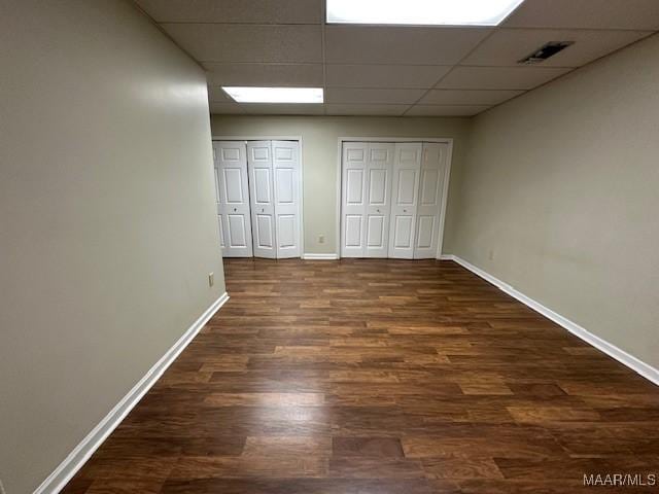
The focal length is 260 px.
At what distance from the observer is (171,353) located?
1.96 meters

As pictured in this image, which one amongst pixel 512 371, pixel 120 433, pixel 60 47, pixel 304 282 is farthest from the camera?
pixel 304 282

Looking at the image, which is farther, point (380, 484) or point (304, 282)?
point (304, 282)

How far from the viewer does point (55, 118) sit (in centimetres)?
109

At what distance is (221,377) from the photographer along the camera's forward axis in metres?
1.81

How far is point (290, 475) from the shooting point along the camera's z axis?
1.19 m

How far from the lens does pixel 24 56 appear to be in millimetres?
980

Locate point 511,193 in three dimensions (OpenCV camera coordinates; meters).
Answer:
(2.26, -0.66, 3.21)

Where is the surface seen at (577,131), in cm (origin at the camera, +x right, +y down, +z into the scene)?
(224, -105, 234)

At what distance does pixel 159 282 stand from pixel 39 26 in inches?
53.8

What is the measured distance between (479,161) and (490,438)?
3.72m

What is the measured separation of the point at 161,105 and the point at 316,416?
227 centimetres

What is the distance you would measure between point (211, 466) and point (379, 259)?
12.6 feet

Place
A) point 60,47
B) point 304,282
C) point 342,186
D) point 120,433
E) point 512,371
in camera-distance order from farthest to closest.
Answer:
point 342,186 > point 304,282 > point 512,371 > point 120,433 > point 60,47

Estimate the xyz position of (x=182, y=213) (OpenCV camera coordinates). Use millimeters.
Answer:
(-1182, -270, 2078)

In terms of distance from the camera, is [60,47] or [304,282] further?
[304,282]

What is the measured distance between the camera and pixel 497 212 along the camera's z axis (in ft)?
11.4

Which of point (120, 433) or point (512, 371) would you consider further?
point (512, 371)

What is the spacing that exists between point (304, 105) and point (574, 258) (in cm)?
354

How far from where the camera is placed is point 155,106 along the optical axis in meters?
1.74

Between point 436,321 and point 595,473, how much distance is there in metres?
1.40

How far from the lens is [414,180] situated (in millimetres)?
4398

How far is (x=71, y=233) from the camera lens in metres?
1.16
